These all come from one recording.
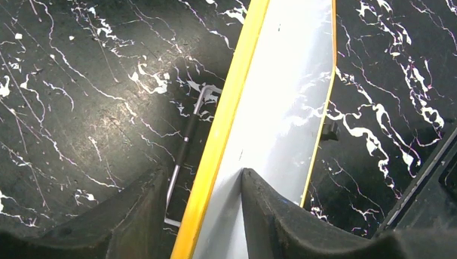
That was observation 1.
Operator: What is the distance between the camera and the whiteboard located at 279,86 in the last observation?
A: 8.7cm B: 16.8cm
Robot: B
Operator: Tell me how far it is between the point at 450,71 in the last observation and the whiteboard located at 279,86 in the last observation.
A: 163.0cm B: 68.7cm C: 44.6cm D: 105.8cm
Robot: C
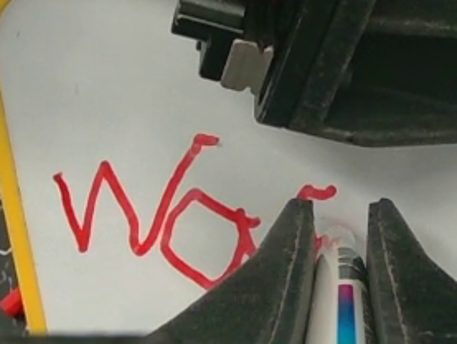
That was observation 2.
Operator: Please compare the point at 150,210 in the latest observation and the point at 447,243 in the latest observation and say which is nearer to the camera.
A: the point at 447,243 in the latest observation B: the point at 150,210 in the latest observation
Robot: A
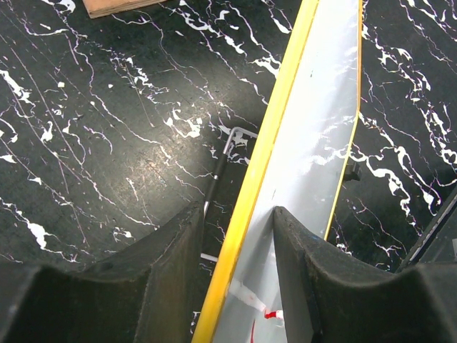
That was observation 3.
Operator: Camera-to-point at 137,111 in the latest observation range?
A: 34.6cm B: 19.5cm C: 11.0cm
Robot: A
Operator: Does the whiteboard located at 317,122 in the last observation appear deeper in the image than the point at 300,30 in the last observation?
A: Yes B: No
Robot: A
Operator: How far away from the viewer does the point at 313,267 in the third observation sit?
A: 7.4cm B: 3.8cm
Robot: A
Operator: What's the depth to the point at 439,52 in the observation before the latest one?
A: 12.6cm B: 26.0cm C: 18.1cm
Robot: A
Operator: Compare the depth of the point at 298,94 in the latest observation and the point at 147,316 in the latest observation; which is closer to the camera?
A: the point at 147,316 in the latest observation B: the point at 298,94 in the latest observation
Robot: A
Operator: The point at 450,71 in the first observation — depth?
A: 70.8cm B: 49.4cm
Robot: B
